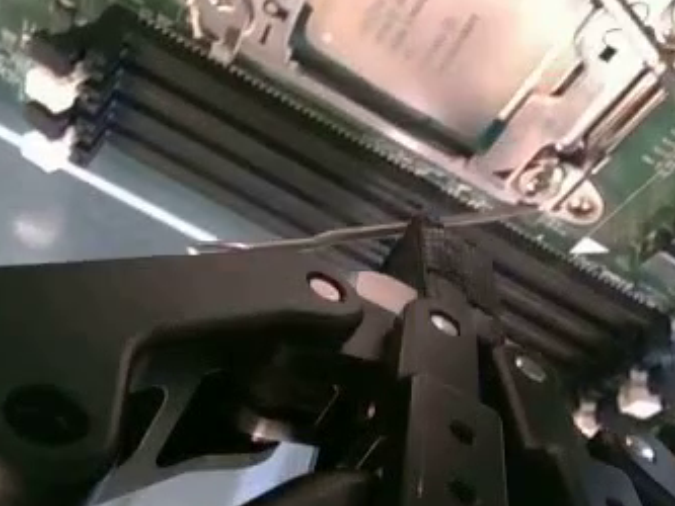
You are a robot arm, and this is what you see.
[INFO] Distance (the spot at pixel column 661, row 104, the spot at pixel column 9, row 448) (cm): 12.1
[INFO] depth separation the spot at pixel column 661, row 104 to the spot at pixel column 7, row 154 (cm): 5.7
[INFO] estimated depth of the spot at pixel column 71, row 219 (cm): 19.6
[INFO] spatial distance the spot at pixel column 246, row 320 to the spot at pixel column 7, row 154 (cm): 12.4
